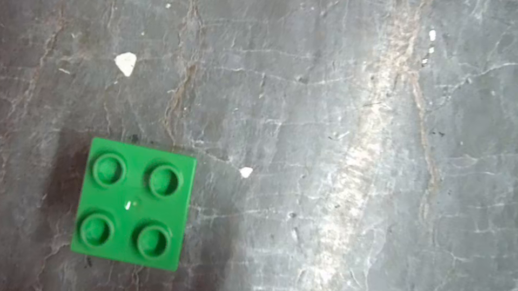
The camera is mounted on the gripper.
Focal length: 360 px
Q: How wide does the hand have to open to take the dark-green four-stud lego brick at 134,197 (centimeters)?
A: 3.1 cm wide.
Q: What's the z-distance of the dark-green four-stud lego brick at 134,197 from the camera (centimeters)?
A: The camera is 10.6 cm from the dark-green four-stud lego brick at 134,197.
